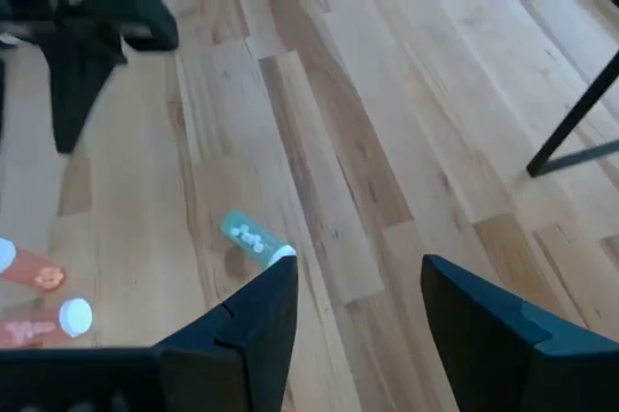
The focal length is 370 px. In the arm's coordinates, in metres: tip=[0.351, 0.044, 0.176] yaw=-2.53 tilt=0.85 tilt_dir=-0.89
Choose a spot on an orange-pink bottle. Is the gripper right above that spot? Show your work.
Orange-pink bottle: pixel (60, 324)
Where the gripper would land: (363, 350)
Gap right in the image ≈ -0.231 m
Gap up in the image ≈ 0.018 m
Image right, in the arm's axes = (cos(yaw), sin(yaw)) = (cos(-2.53), sin(-2.53)) = (-0.819, -0.574)
Image up, in the arm's axes = (-sin(yaw), cos(yaw)) = (0.574, -0.819)
Move = gap right · image right + gap up · image up = -0.231 · (-0.819, -0.574) + 0.018 · (0.574, -0.819) = (0.200, 0.118) m
Goal = tip + move = (0.351, 0.044) + (0.200, 0.118) = (0.551, 0.162) m
Distance to move = √(0.200² + 0.118²) = 0.232 m
Lined up (within 0.02 m)? 0.232 ≥ 0.02, so no
